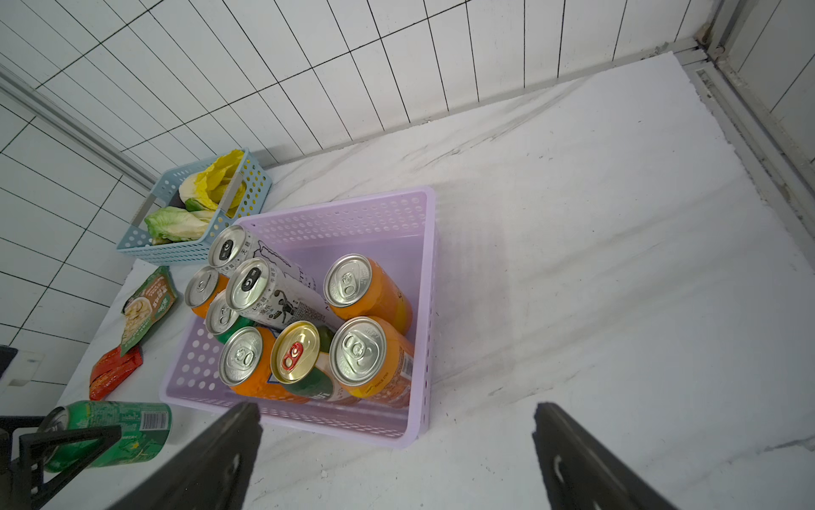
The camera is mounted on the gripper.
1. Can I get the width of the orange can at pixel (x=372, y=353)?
7.5 cm.
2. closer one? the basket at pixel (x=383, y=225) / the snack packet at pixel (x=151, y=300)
The basket.
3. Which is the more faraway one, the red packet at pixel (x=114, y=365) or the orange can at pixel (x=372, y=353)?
The red packet.
